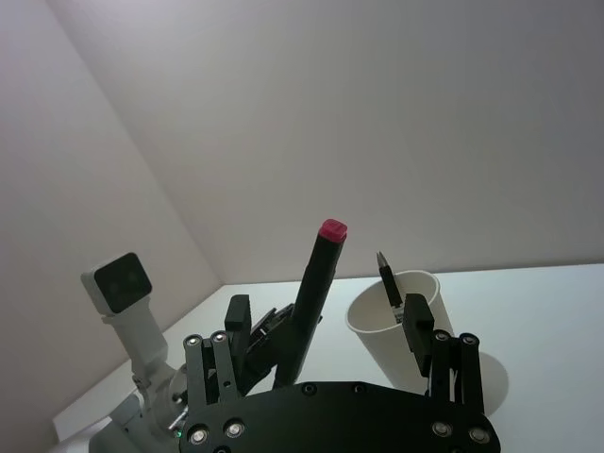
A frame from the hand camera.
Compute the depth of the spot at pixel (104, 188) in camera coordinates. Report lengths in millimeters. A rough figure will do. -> 931 mm.
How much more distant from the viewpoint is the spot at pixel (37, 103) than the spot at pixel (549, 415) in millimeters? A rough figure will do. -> 575 mm.
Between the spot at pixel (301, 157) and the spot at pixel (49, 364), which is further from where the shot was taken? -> The spot at pixel (49, 364).
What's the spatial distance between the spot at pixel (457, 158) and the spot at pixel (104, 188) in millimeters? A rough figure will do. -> 841 mm.
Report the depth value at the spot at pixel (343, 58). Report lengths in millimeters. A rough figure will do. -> 483 mm.
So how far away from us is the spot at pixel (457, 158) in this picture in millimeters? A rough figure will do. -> 455 mm.
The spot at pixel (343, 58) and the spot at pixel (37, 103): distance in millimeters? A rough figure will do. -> 778 mm.
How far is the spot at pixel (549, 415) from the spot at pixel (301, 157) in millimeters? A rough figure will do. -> 475 mm.
